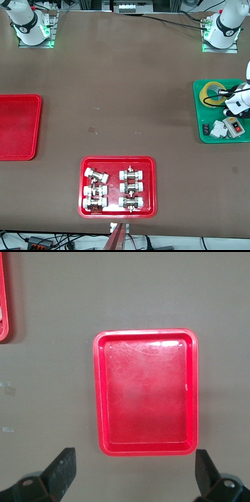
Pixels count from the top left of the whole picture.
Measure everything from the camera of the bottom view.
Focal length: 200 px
Quick one: depth of the tray at 145,392? Roughly is fine. Tell me briefly. Answer: The range from the camera to the tray at 145,392 is 0.56 m.
aim check on the tray at 145,392, tolerance 0.01 m
(yes/no) Answer: no
